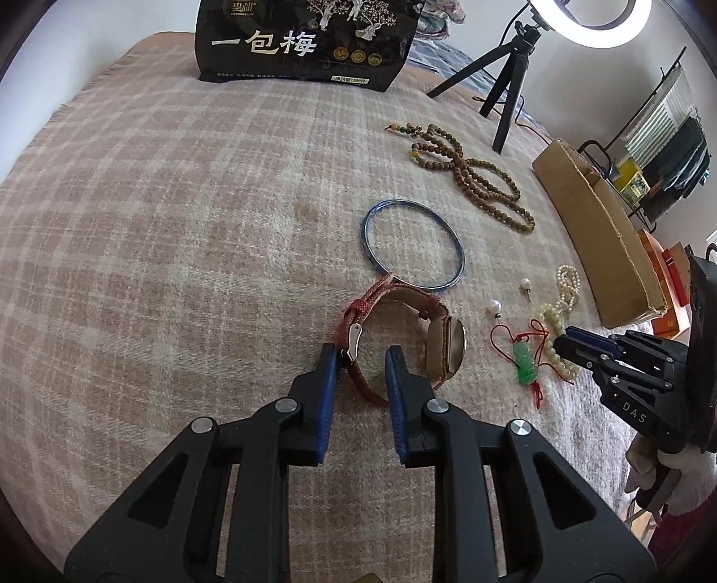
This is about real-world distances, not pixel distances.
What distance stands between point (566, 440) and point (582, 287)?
16.6 cm

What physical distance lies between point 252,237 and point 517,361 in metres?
0.177

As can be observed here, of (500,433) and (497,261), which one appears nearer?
(500,433)

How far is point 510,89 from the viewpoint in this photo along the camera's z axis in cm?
25.8

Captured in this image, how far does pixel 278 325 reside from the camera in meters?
0.122

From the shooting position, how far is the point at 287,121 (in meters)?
0.194

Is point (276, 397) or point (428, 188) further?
point (428, 188)

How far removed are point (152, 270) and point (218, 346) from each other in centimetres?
5.4

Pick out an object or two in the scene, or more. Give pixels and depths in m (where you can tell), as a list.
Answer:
- gold wristwatch (442, 350): 0.123 m
- ring light (591, 22)

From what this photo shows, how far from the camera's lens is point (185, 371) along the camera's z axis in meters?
0.099

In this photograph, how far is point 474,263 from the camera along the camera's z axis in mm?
179

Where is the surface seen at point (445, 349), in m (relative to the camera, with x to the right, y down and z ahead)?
(0.040, 0.031, 0.122)

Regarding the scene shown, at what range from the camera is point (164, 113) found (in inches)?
6.36

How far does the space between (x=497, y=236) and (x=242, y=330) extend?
19.6cm

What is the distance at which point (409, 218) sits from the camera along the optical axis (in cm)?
18.0

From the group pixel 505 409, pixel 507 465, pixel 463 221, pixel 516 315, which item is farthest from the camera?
pixel 463 221

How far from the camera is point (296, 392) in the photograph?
83 millimetres

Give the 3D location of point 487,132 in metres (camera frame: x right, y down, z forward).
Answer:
(0.188, -0.220, 0.332)
